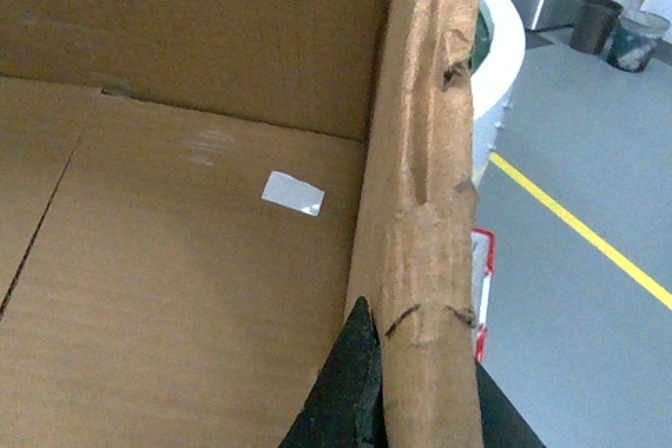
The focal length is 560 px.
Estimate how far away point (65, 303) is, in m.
0.251
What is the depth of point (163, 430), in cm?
22.7
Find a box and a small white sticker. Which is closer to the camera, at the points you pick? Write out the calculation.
Box: at (151, 31), depth ~ 25.6 cm
Small white sticker: at (285, 191), depth ~ 28.7 cm
Compare the depths: 25.6 < 28.7
Closer to the camera: box
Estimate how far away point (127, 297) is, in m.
0.254
